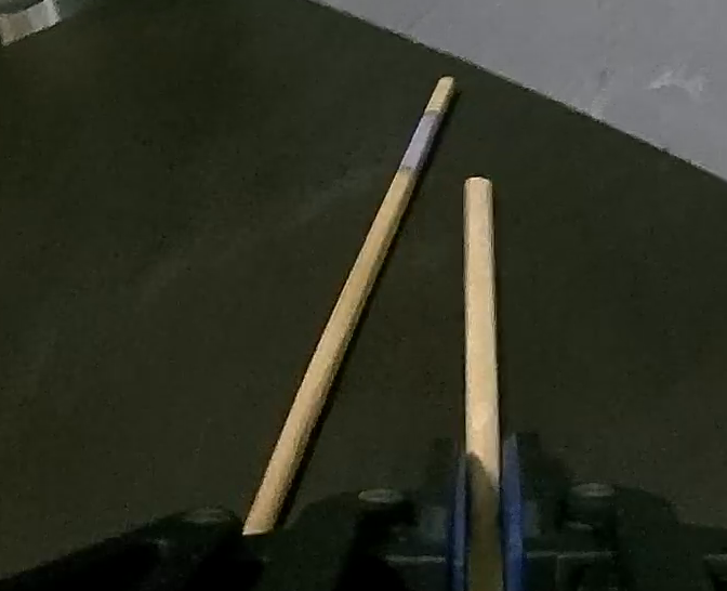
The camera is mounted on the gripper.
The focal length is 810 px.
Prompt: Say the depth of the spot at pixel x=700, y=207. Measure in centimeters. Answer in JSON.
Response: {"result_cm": 23.3}

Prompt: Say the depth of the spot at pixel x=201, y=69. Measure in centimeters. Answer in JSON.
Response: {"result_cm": 38.5}

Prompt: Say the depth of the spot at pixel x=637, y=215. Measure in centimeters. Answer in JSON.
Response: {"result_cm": 23.7}

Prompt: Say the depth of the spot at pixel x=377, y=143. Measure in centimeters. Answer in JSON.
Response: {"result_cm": 29.7}

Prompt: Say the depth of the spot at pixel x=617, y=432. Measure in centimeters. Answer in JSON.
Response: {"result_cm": 17.8}

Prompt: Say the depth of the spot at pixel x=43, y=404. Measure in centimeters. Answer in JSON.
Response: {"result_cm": 22.3}

